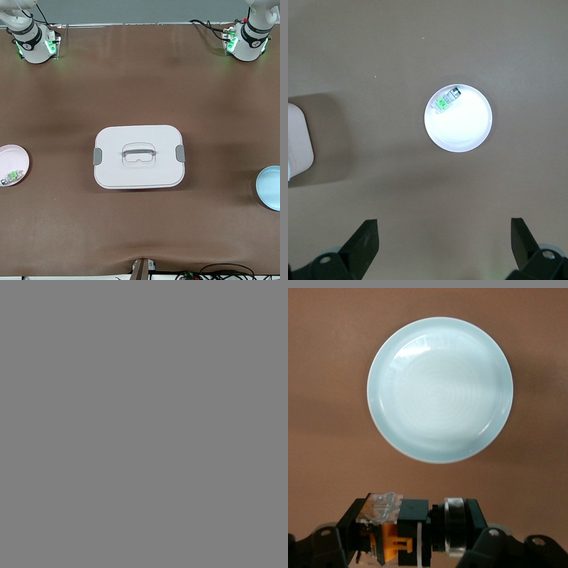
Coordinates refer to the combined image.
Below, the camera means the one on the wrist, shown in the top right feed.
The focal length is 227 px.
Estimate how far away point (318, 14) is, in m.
0.601
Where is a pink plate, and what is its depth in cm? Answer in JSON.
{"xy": [458, 118], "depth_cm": 63.1}
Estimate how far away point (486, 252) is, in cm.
68.9
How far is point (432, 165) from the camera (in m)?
0.654
